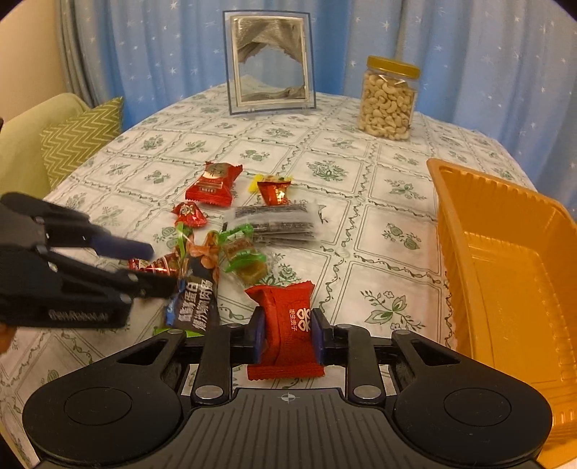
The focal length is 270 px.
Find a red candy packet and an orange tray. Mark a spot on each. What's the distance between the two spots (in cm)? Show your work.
Red candy packet: at (287, 355), depth ≈ 12.6 cm
Orange tray: at (507, 240), depth ≈ 23.6 cm
Difference across the image ≈ 26.3 cm
Depth difference = 23.6 − 12.6 = 11.0 cm
Straight-line distance = √(difference across the image² + depth difference²) = √(26.3² + 11.0²) = 28.5 cm
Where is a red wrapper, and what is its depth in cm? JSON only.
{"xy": [213, 186], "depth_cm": 26.0}
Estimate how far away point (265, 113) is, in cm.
47.3
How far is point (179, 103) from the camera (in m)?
0.557
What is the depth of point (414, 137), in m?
0.426
